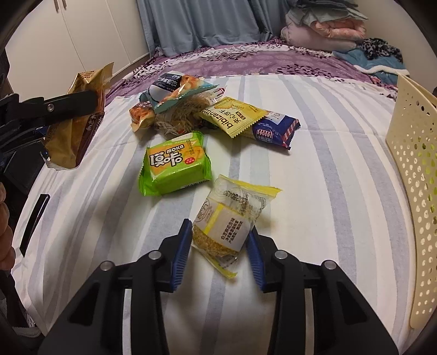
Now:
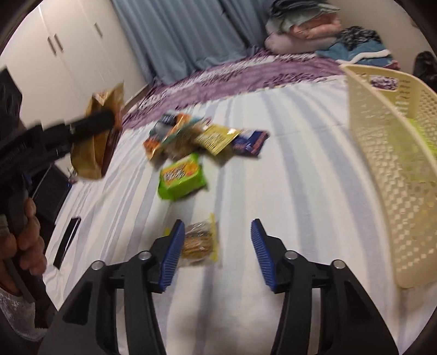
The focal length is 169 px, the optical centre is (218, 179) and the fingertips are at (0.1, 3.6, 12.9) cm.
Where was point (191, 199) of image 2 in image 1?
[188, 196]
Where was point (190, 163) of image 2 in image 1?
[190, 145]
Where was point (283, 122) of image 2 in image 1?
[315, 115]
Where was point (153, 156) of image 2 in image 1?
[140, 127]
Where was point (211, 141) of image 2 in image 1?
[226, 118]
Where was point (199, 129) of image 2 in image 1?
[207, 101]
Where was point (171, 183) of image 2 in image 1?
[161, 171]
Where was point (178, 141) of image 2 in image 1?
[177, 111]
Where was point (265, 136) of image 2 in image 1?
[296, 126]
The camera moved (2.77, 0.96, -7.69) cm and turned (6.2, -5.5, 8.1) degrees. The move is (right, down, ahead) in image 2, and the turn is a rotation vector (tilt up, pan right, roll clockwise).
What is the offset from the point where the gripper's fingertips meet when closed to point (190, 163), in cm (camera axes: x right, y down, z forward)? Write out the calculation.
In image 1: (190, 145)
Lens distortion: small
Without the rotation = (190, 145) rotated by (-6.2, 5.5, -8.1) degrees = (204, 167)
Shift in x = 204 - 190 = 14 px
Pixels from centre = 204 - 218 = -14 px
Depth = (focal length · move right - pixels from centre · move ahead) / shift = (169 · 2.77 - (-14) · (-7.69)) / 14 = (468.13 - 107.66) / 14 = 360.47 / 14 = 25.7 cm
Right of the camera ≈ -4.3 cm
Down from the camera ≈ -2.6 cm
Offset = (right, down, depth) - fingertips = (-4.3, -2.6, 25.7) - (0.1, 3.6, 12.9) = (-4.4, -6.2, 12.8) cm
Between the fingers? no
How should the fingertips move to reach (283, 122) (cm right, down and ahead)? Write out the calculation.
In image 1: (315, 115)
Lens distortion: too large to triangulate
Depth by eye ≈ 27.3 cm
Right of the camera ≈ 11.7 cm
Down from the camera ≈ -10.2 cm
Offset = (right, down, depth) - fingertips = (11.7, -10.2, 27.3) - (0.1, 3.6, 12.9) = (11.6, -13.8, 14.4) cm
Between the fingers? no
